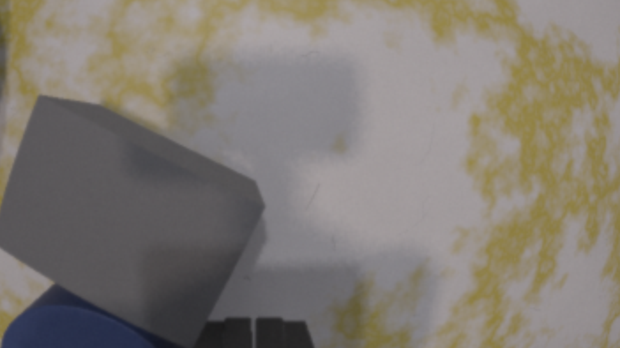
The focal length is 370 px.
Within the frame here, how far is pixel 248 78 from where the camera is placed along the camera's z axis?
9.4 cm

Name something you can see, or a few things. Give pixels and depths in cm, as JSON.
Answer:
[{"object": "block", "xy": [126, 216], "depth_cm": 6.1}]

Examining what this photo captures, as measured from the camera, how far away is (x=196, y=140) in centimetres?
9.4

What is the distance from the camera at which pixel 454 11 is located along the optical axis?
0.104 metres

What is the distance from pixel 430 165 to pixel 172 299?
0.080 metres

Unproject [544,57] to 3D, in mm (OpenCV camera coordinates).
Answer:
(89, -41, 114)

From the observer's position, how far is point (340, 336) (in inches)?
4.32

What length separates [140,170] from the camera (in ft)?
0.198

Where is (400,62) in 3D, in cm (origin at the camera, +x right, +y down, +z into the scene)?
(2.7, -3.2, 10.2)

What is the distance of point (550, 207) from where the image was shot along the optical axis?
122 mm

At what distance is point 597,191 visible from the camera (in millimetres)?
128

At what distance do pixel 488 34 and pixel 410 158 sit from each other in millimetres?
51

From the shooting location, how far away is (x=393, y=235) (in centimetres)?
10.8
